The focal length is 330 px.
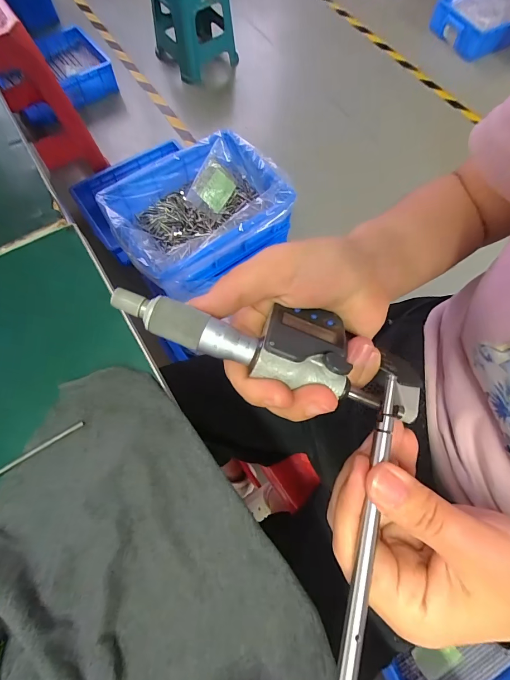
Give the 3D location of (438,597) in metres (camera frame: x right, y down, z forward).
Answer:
(0.076, 0.106, 0.137)

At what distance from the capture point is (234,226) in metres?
0.85

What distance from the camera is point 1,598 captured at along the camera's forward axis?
16.5cm

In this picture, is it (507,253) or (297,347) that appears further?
(507,253)

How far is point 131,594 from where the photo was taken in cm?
17.8

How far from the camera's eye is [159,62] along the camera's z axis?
1281 millimetres

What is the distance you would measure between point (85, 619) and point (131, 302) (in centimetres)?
16.5

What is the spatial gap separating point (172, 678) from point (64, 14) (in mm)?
1975

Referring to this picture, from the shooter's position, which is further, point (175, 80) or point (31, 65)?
point (175, 80)

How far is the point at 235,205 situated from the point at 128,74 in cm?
81.1

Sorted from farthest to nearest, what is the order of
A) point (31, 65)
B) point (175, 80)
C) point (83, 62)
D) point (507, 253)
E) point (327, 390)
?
point (175, 80)
point (83, 62)
point (31, 65)
point (507, 253)
point (327, 390)

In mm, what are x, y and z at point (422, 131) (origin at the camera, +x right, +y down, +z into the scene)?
(657, -816, 1304)

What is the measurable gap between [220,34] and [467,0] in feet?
3.23

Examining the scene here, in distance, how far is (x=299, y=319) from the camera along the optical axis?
17.3cm

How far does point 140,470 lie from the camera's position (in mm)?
196

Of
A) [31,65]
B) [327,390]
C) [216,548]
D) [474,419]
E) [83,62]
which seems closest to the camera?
[327,390]

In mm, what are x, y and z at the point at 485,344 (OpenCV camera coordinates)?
(154, 3, 222)

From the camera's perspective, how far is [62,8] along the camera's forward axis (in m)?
1.31

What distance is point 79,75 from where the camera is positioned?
1.12 meters

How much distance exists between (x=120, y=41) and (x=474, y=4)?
4.557ft

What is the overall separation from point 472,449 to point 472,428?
18 millimetres

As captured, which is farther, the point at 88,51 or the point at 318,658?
the point at 88,51

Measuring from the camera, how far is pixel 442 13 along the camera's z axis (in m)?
1.43
